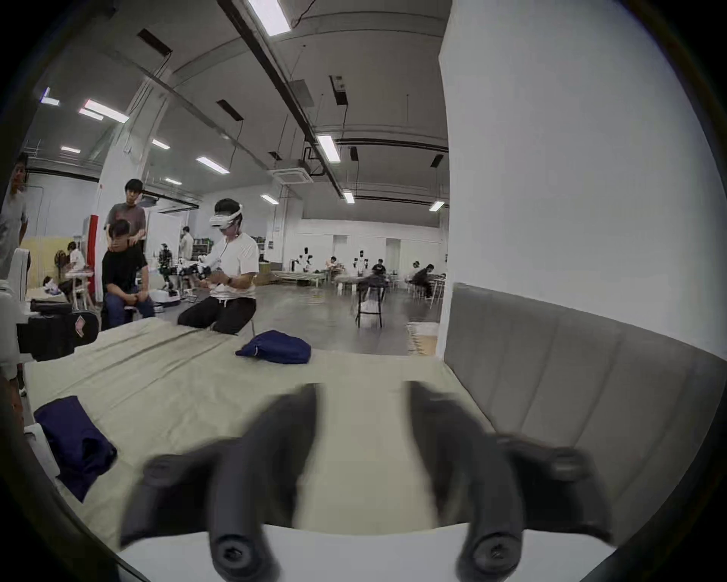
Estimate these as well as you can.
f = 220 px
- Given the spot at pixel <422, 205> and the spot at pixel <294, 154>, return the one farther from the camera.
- My answer is the spot at pixel <422, 205>.
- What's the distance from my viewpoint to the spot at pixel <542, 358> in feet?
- About 1.2 ft from the camera.
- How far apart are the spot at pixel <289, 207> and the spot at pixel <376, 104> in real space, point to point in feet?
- approx 19.5 ft
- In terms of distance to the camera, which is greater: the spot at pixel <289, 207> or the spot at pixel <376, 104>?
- That's the spot at pixel <289, 207>.
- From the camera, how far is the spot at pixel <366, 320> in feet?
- It's about 10.6 ft away.
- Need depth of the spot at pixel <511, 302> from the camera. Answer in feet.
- 1.7 ft, roughly.
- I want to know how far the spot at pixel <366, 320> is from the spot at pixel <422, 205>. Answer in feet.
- Somewhere around 24.3 ft.
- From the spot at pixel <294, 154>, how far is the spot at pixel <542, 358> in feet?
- About 30.8 ft.
